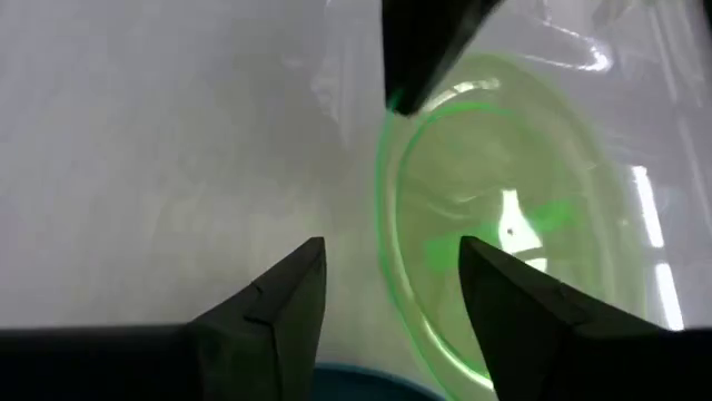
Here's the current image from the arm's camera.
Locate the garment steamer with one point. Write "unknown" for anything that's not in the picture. unknown
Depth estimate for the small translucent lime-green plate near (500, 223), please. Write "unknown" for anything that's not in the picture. around 21.1 centimetres
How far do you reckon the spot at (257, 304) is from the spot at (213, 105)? around 13.4 centimetres
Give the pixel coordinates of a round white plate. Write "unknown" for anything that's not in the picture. unknown
